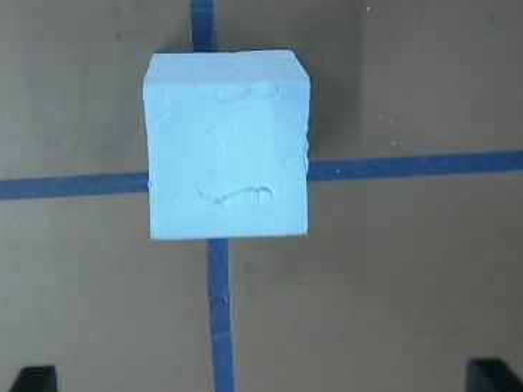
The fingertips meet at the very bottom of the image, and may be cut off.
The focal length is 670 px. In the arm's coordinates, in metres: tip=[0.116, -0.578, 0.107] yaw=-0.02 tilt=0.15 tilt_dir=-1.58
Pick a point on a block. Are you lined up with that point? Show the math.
Block: pixel (226, 113)
Where the gripper would land: (235, 197)
Error right in the image ≈ -0.005 m
Error up in the image ≈ 0.046 m
Image right, in the arm's axes = (cos(yaw), sin(yaw)) = (cos(-0.02), sin(-0.02)) = (1.000, -0.020)
Image up, in the arm's axes = (-sin(yaw), cos(yaw)) = (0.020, 1.000)
Move = error right * image right + error up * image up = -0.005 * (1.000, -0.020) + 0.046 * (0.020, 1.000) = (-0.004, 0.046) m
Goal = tip + move = (0.116, -0.578) + (-0.004, 0.046) = (0.112, -0.532) m
Distance to move = sqrt((-0.004)^2 + 0.046^2) = 0.046 m
Lined up (within 0.02 m)? 0.046 >= 0.02, so no
